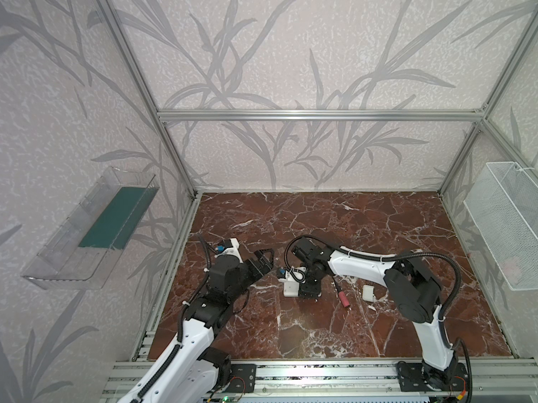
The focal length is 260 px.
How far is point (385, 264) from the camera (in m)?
0.57
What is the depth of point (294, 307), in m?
0.89
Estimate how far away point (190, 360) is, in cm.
50.4
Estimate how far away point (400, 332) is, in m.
0.85
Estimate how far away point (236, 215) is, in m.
1.16
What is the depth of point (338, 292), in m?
0.92
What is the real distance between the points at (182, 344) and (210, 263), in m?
0.17
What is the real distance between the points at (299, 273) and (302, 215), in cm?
37.6
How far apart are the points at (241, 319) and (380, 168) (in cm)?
85.8
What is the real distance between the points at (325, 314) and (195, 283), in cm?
48.1
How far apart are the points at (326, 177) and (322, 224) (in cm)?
24.1
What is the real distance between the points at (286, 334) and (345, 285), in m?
0.26
